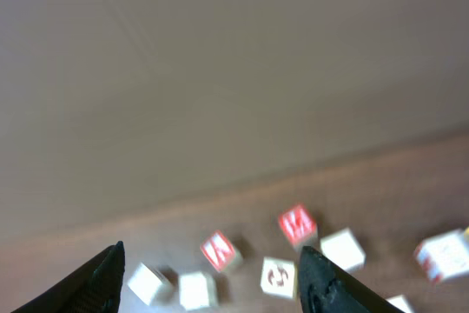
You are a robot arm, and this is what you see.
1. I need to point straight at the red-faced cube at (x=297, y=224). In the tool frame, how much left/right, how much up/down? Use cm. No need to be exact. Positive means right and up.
[9, -12]
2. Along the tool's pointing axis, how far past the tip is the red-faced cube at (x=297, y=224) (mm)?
168
